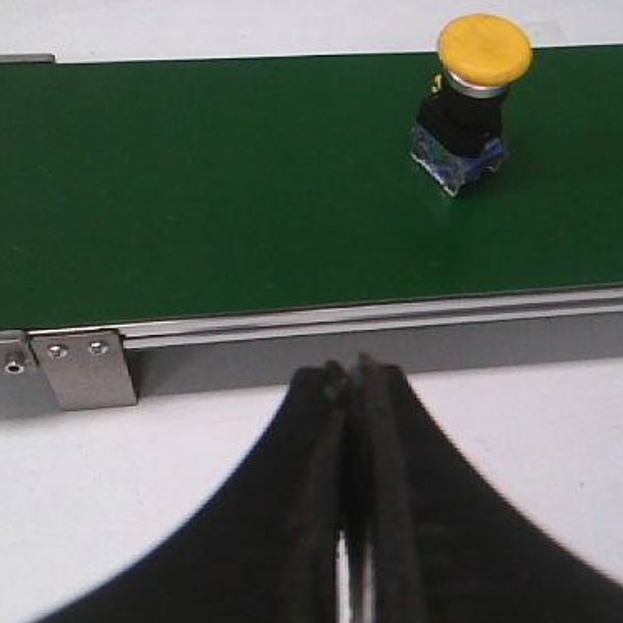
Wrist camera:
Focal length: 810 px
Is the metal bracket at <84, 362> to the left or right of the yellow button at <483, 49> in the image? Answer: left
Estimate the width of the yellow button at <483, 49>: is it below 50 mm? Answer: yes
in the photo, does the yellow button at <483, 49> have to go down or up to get to the metal bracket at <84, 362>? Answer: down
